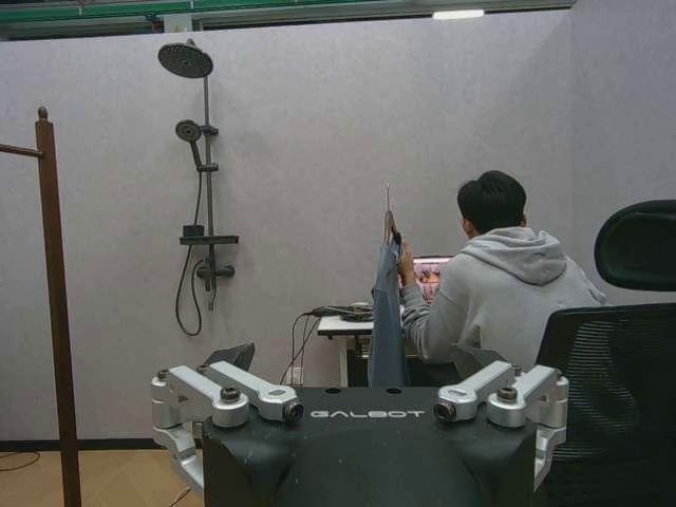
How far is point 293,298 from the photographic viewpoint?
2149 millimetres

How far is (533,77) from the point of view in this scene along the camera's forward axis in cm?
205.4

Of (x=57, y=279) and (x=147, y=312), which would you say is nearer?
(x=57, y=279)

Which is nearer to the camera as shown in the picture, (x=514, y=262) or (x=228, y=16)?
(x=514, y=262)

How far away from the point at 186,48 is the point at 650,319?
1.806 metres

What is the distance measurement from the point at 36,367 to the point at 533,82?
2996 millimetres

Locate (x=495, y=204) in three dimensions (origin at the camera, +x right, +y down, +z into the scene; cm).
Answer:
(45.9, -14.8, 117.1)

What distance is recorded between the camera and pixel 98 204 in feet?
7.133

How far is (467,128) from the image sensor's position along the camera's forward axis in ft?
6.817

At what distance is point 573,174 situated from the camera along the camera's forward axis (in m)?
2.049

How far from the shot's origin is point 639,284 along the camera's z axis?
29.76 inches

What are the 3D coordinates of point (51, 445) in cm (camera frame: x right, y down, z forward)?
(-154.0, 102.8, 223.9)

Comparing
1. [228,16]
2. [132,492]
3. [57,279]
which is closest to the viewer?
[57,279]

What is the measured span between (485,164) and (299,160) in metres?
0.934

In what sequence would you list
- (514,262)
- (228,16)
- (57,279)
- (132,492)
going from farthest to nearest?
(228,16)
(132,492)
(57,279)
(514,262)

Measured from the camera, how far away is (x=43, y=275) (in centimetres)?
217.4

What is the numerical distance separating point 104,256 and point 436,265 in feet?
5.624

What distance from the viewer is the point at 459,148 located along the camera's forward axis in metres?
2.084

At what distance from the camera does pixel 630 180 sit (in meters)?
1.647

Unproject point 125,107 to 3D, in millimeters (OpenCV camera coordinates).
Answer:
(-1090, -782, 2148)

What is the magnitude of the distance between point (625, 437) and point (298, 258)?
154.2cm

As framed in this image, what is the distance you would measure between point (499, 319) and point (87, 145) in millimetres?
2184
